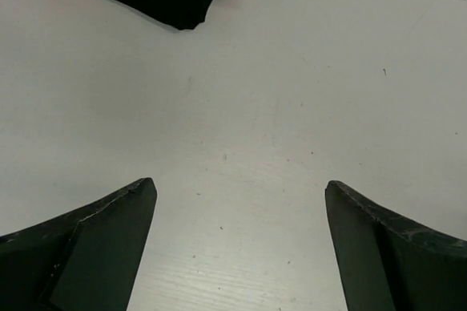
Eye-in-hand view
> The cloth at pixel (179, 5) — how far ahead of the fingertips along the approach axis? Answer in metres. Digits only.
0.262
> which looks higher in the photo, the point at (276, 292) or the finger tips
the finger tips
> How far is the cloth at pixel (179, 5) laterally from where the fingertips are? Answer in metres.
0.075 left
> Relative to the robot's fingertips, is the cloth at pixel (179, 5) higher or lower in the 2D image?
higher
